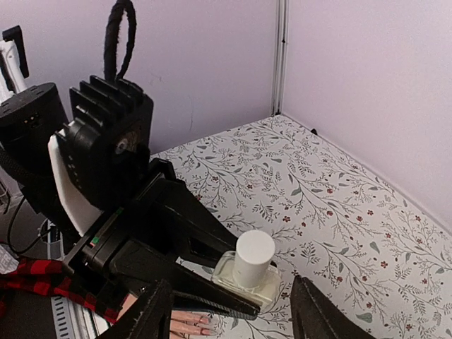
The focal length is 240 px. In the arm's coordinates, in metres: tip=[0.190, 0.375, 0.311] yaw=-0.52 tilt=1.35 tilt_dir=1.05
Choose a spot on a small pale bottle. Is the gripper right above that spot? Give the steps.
Small pale bottle: at (244, 271)
Where the gripper would land: (231, 306)
Error right in the picture ≈ 0.006 m
Error up in the picture ≈ 0.006 m
Picture right, in the arm's axes = (cos(yaw), sin(yaw)) = (cos(-0.52), sin(-0.52)) = (0.868, -0.497)
Picture up, in the arm's axes = (-sin(yaw), cos(yaw)) = (0.497, 0.868)
Move = error right · picture right + error up · picture up = 0.006 · (0.868, -0.497) + 0.006 · (0.497, 0.868) = (0.008, 0.002) m
New position = tip + move = (0.190, 0.375) + (0.008, 0.002) = (0.198, 0.377) m
Length of the move = √(0.008² + 0.002²) = 0.008 m
Lined up (within 0.02 m)? 0.008 < 0.02, so yes
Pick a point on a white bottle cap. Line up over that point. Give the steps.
White bottle cap: at (255, 248)
Where the gripper would land: (231, 306)
Error right in the picture ≈ 0.011 m
Error up in the picture ≈ 0.010 m
Picture right, in the arm's axes = (cos(yaw), sin(yaw)) = (cos(-0.52), sin(-0.52)) = (0.868, -0.497)
Picture up, in the arm's axes = (-sin(yaw), cos(yaw)) = (0.497, 0.868)
Move = error right · picture right + error up · picture up = 0.011 · (0.868, -0.497) + 0.010 · (0.497, 0.868) = (0.015, 0.003) m
New position = tip + move = (0.190, 0.375) + (0.015, 0.003) = (0.205, 0.378) m
Length of the move = √(0.015² + 0.003²) = 0.015 m
Lined up before moving (within 0.02 m)? 0.015 < 0.02, so yes
